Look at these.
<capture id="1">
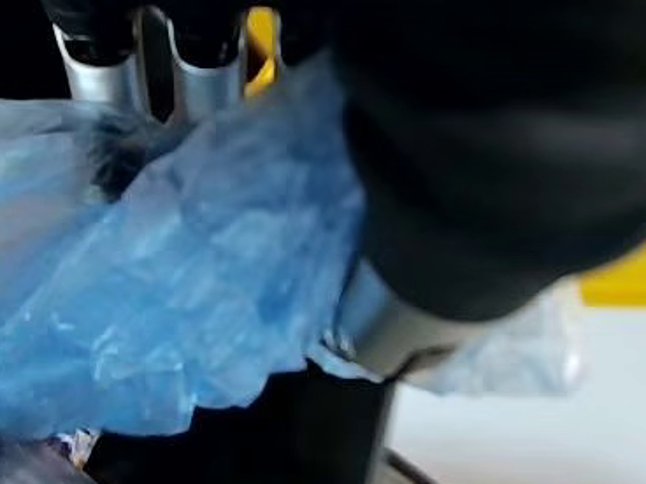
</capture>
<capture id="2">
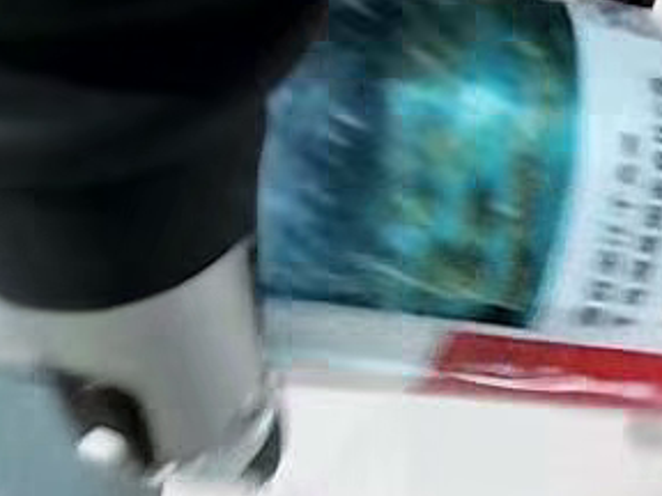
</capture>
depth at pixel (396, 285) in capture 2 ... 8.5 centimetres.
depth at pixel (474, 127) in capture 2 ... 8.5 centimetres.
